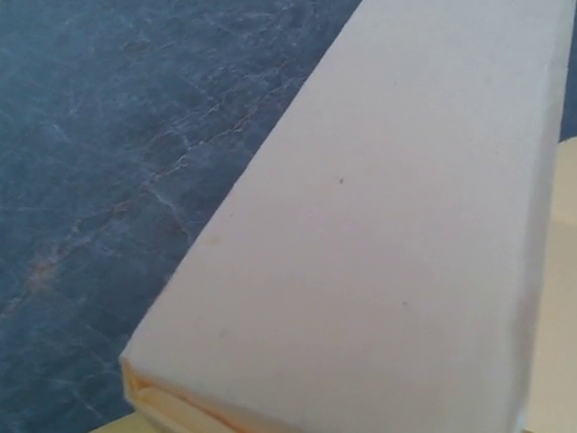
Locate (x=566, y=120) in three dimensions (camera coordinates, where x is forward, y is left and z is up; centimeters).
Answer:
(32.8, -19.9, 6.8)

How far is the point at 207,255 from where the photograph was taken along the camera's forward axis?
6.8 cm

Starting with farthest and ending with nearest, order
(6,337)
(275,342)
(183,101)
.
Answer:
(183,101) → (6,337) → (275,342)

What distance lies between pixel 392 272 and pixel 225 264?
0.023m

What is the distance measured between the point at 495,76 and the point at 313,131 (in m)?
0.040

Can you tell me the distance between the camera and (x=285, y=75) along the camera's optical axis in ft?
0.985

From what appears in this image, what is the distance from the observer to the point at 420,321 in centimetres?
6.0

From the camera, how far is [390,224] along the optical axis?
0.070m

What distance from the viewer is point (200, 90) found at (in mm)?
279

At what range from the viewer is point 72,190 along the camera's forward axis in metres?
0.228

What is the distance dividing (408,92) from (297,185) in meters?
0.032

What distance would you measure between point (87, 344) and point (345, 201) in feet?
0.509

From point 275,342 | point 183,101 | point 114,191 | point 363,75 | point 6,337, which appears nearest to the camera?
point 275,342

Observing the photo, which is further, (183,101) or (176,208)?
(183,101)

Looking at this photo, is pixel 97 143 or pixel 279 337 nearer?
pixel 279 337

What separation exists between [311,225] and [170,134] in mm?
203

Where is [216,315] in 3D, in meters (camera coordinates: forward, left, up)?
(0.063, 0.009, -0.013)

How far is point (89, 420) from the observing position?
0.174 meters

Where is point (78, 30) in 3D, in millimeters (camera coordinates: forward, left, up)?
(289, 122, 108)

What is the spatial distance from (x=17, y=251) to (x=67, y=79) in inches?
4.22

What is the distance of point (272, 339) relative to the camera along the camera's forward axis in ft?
0.197

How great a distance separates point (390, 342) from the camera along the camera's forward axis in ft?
0.192

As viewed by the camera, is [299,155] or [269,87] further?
[269,87]
